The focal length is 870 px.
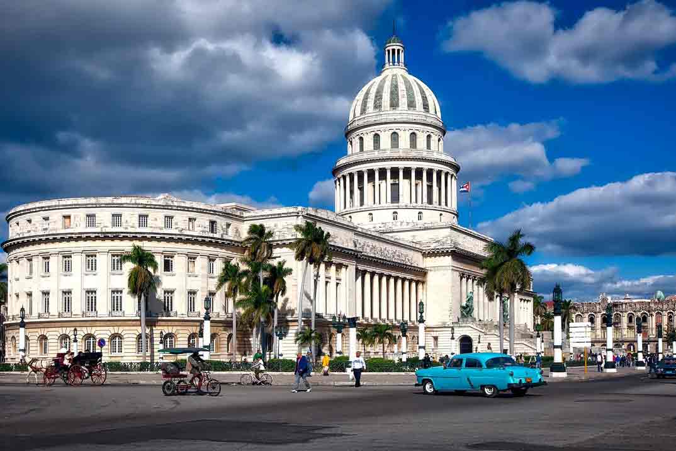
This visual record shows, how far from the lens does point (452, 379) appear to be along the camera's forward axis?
3547 cm

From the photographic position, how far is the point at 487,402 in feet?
103

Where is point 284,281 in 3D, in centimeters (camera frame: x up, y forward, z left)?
(-504, 7838, 487)

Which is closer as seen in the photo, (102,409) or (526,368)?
(102,409)

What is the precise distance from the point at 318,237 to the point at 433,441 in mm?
58617

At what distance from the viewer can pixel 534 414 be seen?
2520cm

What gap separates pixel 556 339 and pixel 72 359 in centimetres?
3164

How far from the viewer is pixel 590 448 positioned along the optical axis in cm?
1714

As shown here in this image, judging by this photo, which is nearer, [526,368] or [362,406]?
[362,406]

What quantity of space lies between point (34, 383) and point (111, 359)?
101 feet

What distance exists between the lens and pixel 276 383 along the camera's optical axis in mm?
50062

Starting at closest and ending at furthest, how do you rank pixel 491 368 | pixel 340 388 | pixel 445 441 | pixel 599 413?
1. pixel 445 441
2. pixel 599 413
3. pixel 491 368
4. pixel 340 388

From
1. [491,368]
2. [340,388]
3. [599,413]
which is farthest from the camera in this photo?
[340,388]

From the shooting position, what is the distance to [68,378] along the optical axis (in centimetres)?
4566

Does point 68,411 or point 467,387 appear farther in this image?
point 467,387

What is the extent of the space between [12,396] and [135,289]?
40.5m

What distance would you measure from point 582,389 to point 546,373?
25518 mm

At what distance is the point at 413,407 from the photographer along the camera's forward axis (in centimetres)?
2897

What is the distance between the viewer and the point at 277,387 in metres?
45.0

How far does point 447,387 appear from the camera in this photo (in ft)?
117

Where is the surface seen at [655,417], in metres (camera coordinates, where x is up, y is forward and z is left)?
(-5.36, 24.25, -8.89)

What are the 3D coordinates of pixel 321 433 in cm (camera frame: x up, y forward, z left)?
(-484, 2016, 39)

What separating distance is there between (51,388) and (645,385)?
30.5 m
